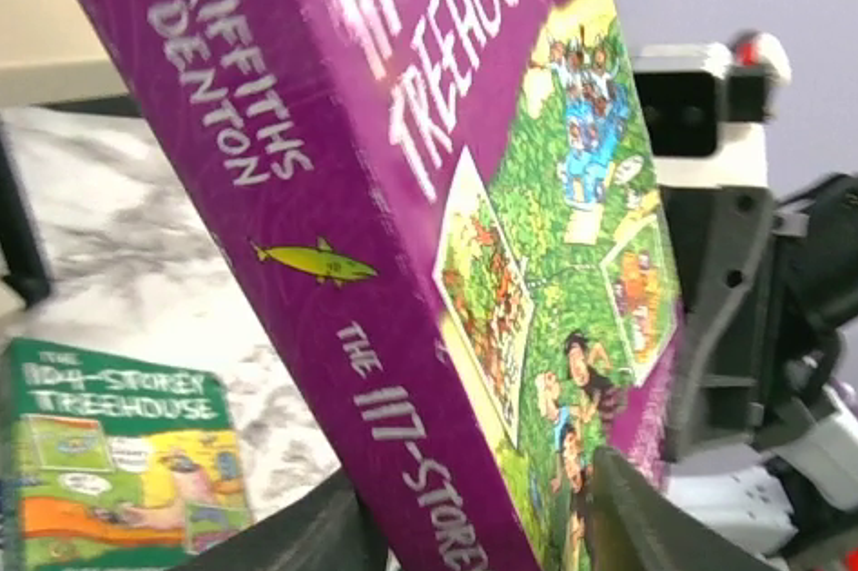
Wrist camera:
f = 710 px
Depth estimate for the purple book at 396,118, please.
=> Roughly 9.6 cm
Depth estimate for the green book at 122,448, please.
=> Roughly 41.3 cm
To get my fingers lined up with the purple book at 396,118, which way and how far do I move sideways?
=> 1.1 cm to the left
With respect to the gripper, is the green book at 122,448 located on the left or on the right?
=> Left
